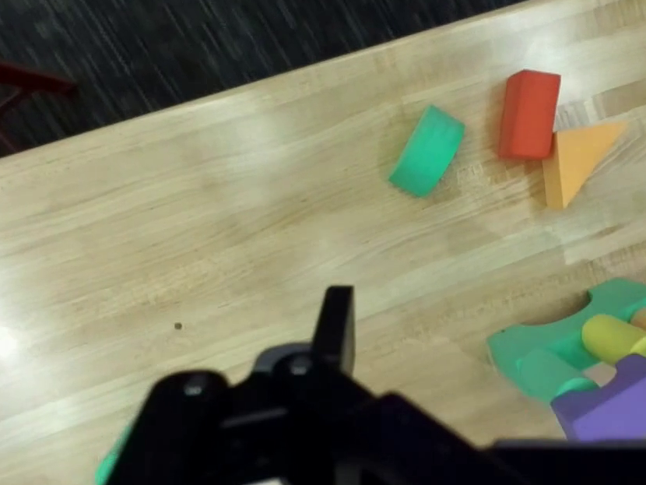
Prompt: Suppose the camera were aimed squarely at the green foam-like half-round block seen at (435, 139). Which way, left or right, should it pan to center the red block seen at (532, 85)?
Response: Right

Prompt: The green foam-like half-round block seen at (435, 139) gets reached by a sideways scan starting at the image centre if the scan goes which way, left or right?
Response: Right

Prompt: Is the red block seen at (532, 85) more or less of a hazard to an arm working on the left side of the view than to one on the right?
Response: Less

